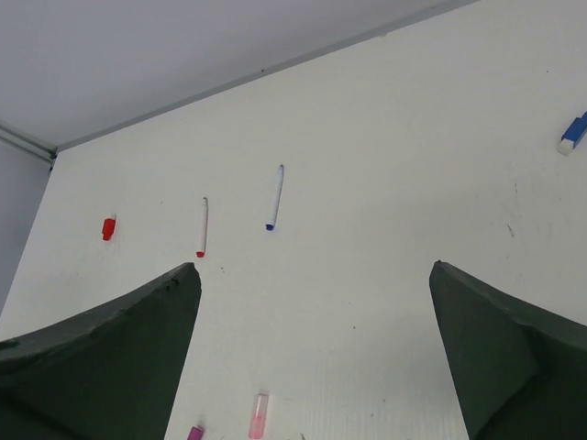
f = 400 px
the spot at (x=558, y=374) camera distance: 6.8 centimeters
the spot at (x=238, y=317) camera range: 44.8 centimeters
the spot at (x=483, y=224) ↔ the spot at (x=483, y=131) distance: 9.9 centimeters
